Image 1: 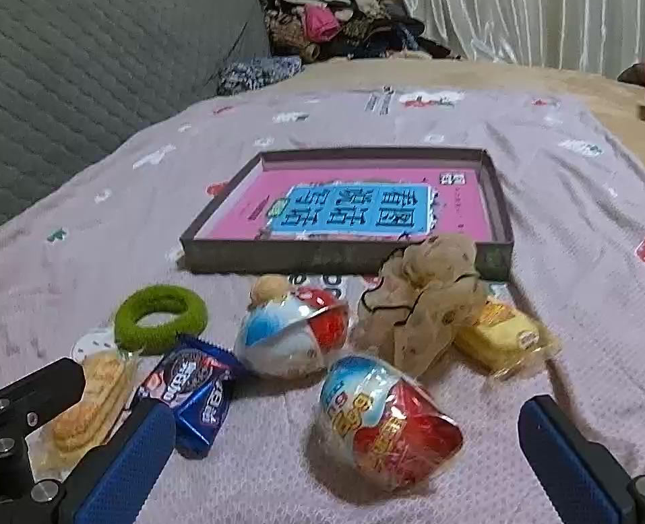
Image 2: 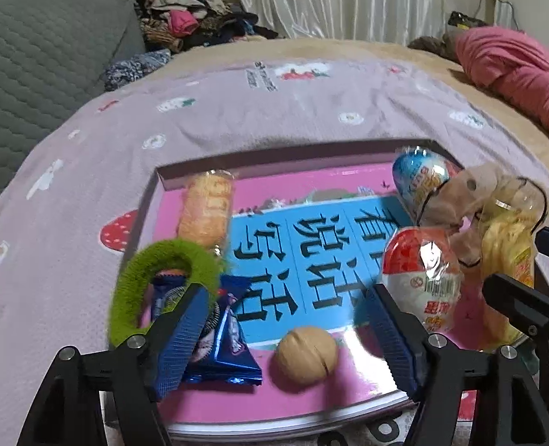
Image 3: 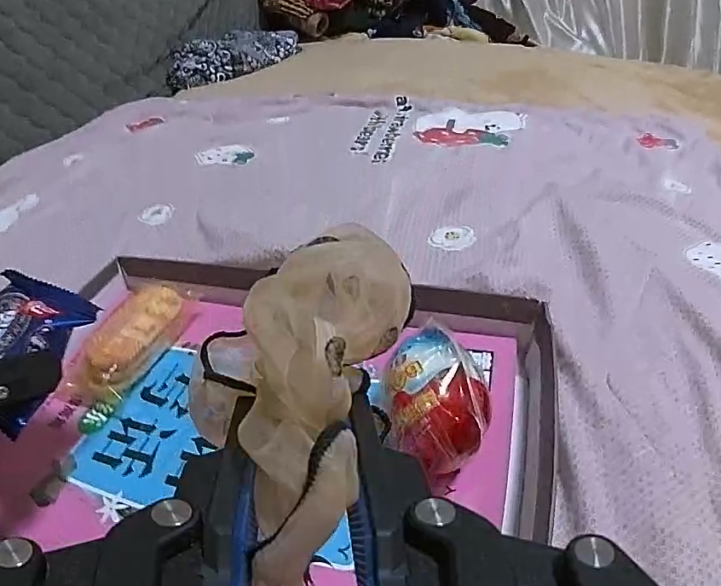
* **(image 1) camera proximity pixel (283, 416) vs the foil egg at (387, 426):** the foil egg at (387, 426)
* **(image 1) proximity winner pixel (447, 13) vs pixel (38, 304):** pixel (38, 304)
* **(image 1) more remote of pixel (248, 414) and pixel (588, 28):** pixel (588, 28)
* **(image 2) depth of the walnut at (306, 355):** 12.1 centimeters
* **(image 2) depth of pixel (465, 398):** 10.3 centimeters
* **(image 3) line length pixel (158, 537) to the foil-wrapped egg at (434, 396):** 16.1 centimeters
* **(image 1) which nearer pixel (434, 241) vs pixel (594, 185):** pixel (434, 241)
